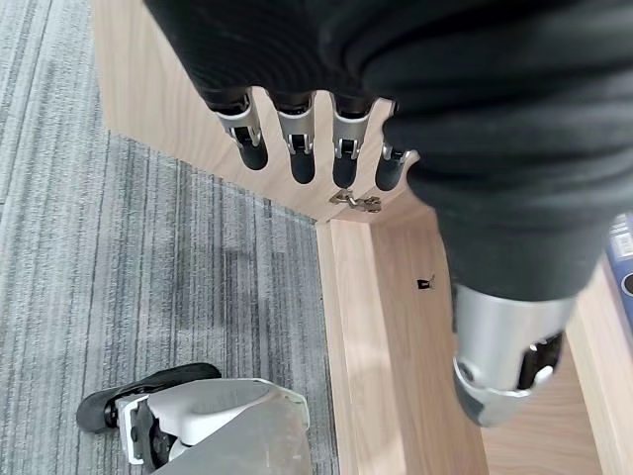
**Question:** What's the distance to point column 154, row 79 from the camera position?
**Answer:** 400 millimeters.

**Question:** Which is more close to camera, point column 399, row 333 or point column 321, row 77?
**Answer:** Point column 321, row 77.

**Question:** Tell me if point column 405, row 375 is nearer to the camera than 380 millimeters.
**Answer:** No.

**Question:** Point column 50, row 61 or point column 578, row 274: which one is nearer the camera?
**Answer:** Point column 578, row 274.

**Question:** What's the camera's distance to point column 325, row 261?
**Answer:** 667 millimeters.

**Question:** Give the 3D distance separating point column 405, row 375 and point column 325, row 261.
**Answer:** 286 millimeters.

